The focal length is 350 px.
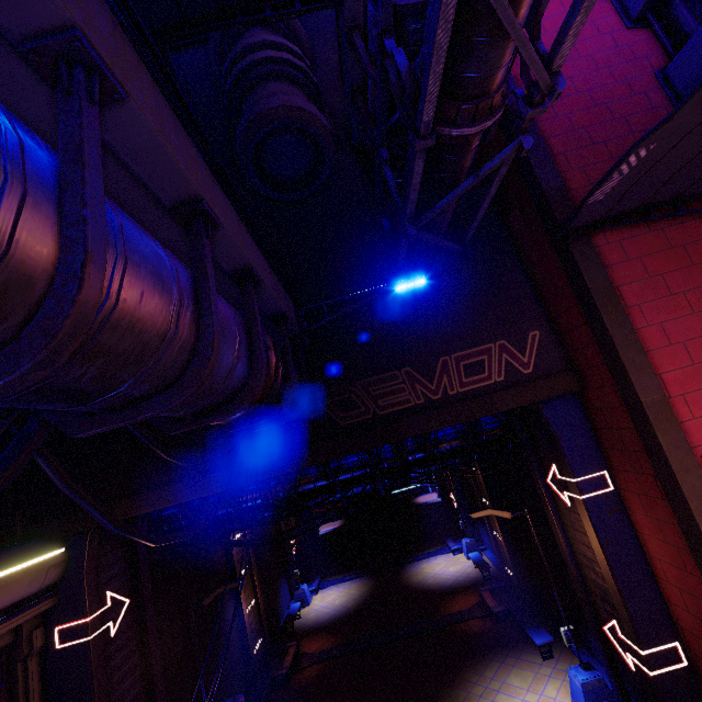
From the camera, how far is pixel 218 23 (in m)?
7.60

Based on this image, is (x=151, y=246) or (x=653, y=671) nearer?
(x=151, y=246)

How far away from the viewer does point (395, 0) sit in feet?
20.4

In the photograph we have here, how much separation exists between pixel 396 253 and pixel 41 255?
8.96 metres

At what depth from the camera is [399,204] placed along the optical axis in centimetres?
821

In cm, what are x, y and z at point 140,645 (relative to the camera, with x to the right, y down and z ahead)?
(-621, 871, 1038)

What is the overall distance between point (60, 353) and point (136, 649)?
42.5 ft

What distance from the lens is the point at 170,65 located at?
11.5m

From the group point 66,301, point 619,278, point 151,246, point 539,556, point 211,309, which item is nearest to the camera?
point 66,301

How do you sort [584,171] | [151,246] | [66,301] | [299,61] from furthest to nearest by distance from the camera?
[299,61]
[584,171]
[151,246]
[66,301]

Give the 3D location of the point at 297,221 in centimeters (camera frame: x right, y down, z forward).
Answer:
(-168, -411, 1111)

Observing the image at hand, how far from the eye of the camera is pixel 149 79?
2852mm

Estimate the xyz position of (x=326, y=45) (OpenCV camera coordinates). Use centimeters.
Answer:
(-94, -1160, 1333)

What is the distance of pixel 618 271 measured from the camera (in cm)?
772

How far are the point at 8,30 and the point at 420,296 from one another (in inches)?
354

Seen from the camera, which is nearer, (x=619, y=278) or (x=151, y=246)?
(x=151, y=246)

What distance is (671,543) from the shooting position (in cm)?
748

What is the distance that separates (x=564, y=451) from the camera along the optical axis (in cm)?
897

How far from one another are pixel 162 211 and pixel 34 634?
11116 mm

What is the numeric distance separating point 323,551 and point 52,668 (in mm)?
27563

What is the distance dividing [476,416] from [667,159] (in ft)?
20.0

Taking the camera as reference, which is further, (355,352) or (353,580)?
(353,580)

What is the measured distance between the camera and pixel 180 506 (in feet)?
38.8
